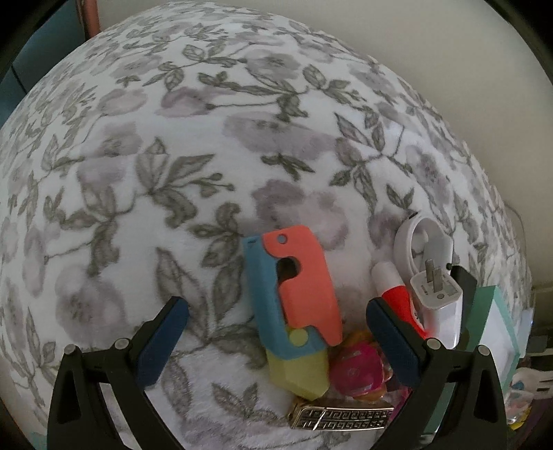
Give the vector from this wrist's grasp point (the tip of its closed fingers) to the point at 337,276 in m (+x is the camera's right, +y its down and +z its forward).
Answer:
(0.041, -0.009, 0.003)

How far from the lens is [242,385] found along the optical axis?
107mm

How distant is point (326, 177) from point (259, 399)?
160 mm

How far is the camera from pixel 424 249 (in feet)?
0.499

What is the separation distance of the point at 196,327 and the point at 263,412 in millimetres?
72

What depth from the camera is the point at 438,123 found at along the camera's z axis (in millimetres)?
218

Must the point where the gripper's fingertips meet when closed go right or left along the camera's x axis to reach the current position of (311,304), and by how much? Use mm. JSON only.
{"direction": "right", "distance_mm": 19}

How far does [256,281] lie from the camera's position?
0.108m

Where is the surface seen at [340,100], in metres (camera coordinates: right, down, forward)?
(0.067, -0.141, 0.178)

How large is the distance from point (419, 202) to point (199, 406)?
23.8cm

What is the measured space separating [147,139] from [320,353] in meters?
0.189

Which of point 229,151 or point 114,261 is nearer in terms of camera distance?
point 114,261

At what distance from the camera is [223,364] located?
4.26 inches

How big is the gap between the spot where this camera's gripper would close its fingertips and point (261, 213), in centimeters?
5.1

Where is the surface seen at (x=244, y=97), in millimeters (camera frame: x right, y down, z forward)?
(-27, -124, 157)

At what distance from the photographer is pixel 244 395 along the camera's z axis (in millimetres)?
105

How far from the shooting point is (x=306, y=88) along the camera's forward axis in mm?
174

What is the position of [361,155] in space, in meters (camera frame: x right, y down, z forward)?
(0.068, -0.065, 0.150)

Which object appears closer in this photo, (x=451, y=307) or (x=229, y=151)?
(x=451, y=307)

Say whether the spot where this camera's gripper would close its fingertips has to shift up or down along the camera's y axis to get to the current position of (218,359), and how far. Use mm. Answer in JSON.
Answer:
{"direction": "down", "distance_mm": 38}

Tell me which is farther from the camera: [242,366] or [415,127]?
[415,127]

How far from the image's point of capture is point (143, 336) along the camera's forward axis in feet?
0.221

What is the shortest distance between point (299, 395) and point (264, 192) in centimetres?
13.3

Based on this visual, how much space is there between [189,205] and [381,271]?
0.133 meters

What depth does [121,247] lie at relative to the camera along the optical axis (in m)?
0.111

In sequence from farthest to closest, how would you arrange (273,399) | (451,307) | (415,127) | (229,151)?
(415,127) → (229,151) → (273,399) → (451,307)

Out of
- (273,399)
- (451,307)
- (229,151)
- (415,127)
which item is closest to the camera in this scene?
(451,307)
